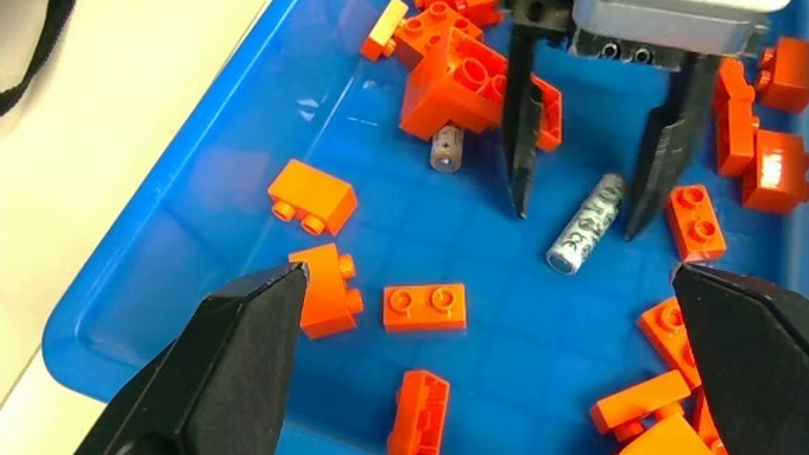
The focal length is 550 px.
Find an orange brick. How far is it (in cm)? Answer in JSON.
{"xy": [699, 237], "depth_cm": 20.1}
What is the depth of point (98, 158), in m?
0.251
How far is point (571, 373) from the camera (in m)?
0.192
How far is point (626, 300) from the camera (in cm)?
20.4
